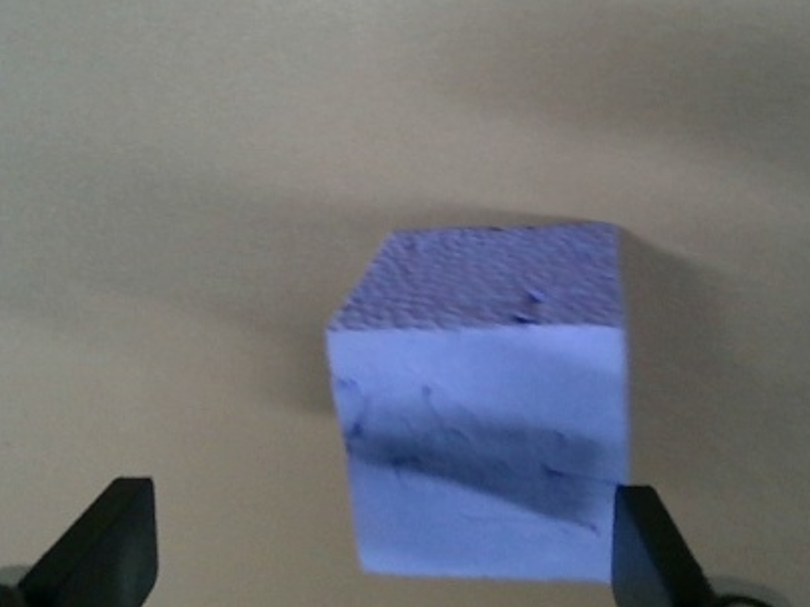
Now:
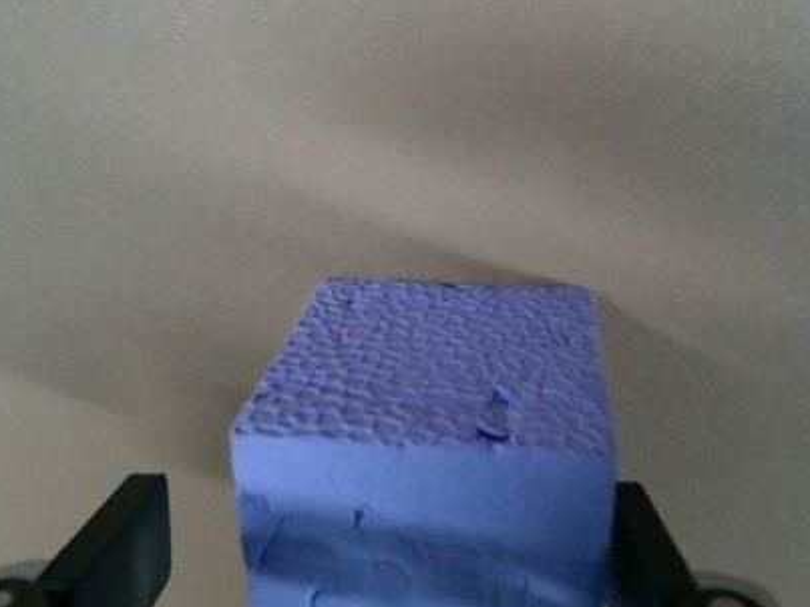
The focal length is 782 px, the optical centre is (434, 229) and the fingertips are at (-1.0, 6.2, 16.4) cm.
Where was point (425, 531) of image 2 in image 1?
[480, 401]
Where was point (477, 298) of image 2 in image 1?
[518, 235]
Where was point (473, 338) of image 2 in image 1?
[513, 262]
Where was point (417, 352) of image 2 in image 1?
[467, 273]
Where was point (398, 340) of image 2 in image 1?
[453, 267]
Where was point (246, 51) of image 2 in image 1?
[297, 53]
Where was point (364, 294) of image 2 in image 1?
[425, 239]
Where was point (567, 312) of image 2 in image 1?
[592, 239]
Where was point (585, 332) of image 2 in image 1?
[606, 252]
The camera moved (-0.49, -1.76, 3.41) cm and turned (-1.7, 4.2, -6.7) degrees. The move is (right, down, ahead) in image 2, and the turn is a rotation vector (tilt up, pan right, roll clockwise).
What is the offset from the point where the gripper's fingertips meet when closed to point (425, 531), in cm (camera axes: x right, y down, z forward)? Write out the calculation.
Same point in image 1: (480, 401)
Lens distortion: small
With the camera's turn undone = (480, 401) rotated by (1.7, -4.2, 6.7) degrees = (404, 378)
Parallax in y = 378 - 531 = -153 px
Pixels from centre = 378 - 229 = 149 px
Depth = (focal length * move down - pixels from centre * move ahead) / parallax = (782 * (-1.76) - 149 * 3.41) / (-153) = (-1376.32 - 508.09) / (-153) = -1884.41 / (-153) = 12.3 cm
Right of the camera = (x - centre x) * depth / focal length = (425 - 434) * 12.3 / 782 = -0.1 cm
Down from the camera = (y - centre y) * depth / focal length = (531 - 229) * 12.3 / 782 = 4.8 cm
From the fingertips = (right, down, depth) - fingertips = (-0.1, 4.8, 12.3) - (-1.0, 6.2, 16.4) = (0.9, -1.4, -4.1) cm
Would the fingertips close on that exact spot? maybe
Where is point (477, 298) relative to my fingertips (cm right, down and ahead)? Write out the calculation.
Same point in image 1: (518, 235)
Lens distortion: small
With the camera's turn undone = (518, 235) rotated by (1.7, -4.2, 6.7) degrees = (461, 218)
Parallax in y = 218 - 298 = -80 px
Pixels from centre = 218 - 229 = -11 px
Depth = (focal length * move down - pixels from centre * move ahead) / parallax = (782 * (-1.76) - (-11) * 3.41) / (-80) = (-1376.32 - (-37.51)) / (-80) = -1338.81 / (-80) = 16.7 cm
Right of the camera = (x - centre x) * depth / focal length = (477 - 434) * 16.7 / 782 = 0.9 cm
Down from the camera = (y - centre y) * depth / focal length = (298 - 229) * 16.7 / 782 = 1.5 cm
From the fingertips = (right, down, depth) - fingertips = (0.9, 1.5, 16.7) - (-1.0, 6.2, 16.4) = (1.9, -4.7, 0.3) cm
Would the fingertips close on that exact spot? no
